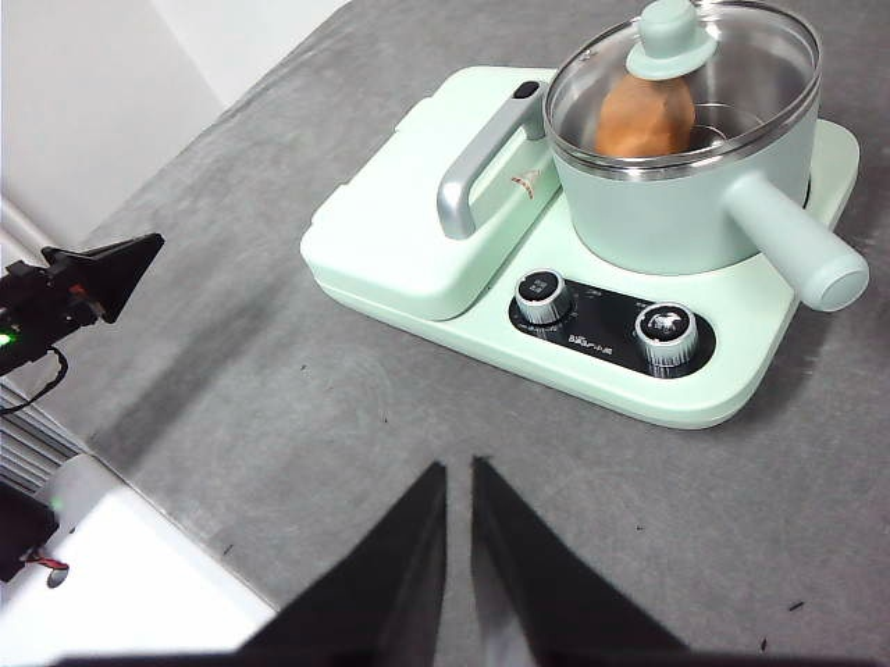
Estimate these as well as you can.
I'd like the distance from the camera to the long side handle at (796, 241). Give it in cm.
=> 30.5 centimeters
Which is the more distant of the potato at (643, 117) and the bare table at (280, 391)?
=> the bare table
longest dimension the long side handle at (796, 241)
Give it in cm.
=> 8.7 centimeters
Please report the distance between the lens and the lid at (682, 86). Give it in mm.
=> 378 millimeters
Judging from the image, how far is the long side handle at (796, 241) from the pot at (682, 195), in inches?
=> 2.6 inches
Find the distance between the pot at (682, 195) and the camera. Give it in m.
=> 0.347 meters
